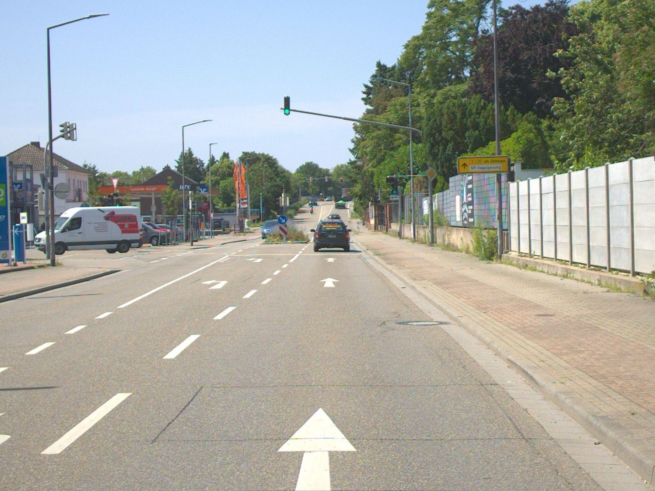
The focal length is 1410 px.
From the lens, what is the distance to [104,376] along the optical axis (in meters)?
13.4

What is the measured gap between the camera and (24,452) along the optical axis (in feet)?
30.1

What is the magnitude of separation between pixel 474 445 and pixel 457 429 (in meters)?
0.61

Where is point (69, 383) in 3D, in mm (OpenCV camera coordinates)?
(-2390, 1264, 13029)

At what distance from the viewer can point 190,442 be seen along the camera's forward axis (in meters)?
9.52

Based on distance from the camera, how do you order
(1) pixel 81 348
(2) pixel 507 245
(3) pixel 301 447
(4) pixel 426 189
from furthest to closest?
(4) pixel 426 189, (2) pixel 507 245, (1) pixel 81 348, (3) pixel 301 447

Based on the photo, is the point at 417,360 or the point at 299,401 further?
the point at 417,360

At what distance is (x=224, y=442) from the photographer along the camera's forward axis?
947cm

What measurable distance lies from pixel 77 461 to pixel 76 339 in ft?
31.1

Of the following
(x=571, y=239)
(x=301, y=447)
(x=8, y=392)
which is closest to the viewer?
(x=301, y=447)

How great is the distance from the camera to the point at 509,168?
40.9 metres

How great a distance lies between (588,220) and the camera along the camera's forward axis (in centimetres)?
2998

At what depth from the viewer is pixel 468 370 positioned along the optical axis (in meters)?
13.6

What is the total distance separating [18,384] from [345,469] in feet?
18.1

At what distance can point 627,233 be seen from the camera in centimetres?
2598

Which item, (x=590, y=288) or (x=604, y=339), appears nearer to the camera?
(x=604, y=339)

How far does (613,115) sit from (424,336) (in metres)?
15.5

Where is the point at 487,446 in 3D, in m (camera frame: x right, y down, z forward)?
(1.07, 1.33, 9.40)

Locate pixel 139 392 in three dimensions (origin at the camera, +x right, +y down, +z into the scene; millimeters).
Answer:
(-1633, 1270, 12251)

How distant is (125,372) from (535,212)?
25742 mm

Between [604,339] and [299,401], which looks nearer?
[299,401]

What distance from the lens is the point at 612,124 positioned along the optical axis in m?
32.9

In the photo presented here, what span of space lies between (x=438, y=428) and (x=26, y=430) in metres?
2.97
